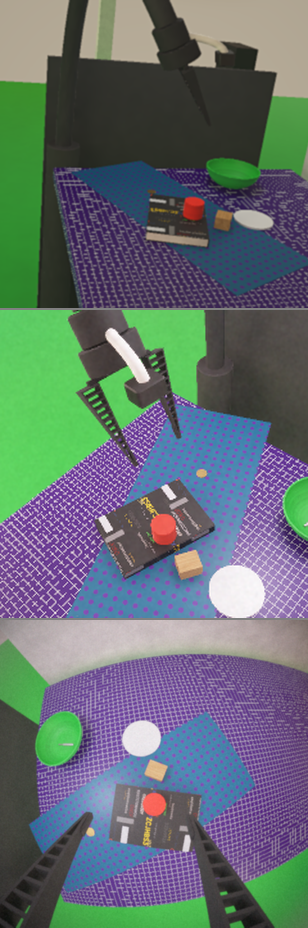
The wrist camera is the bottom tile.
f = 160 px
right shift needed to reach the plug near (67, 744)? Yes or no?
No.
you're the gripper. is the book near (150, 827) less than 87 mm from your fingertips? Yes or no?
No.
How far should you strafe to line up with the cylinder near (154, 804)? Tell me briefly.
About 13 mm to the right.
Let me know the depth of the block near (155, 770). Tell me briefly.
It's 320 mm away.
What planar move lines the claw up with the bowl near (56, 735), no forward motion? Tell me briefly.
251 mm to the left and 28 mm up, roughly.
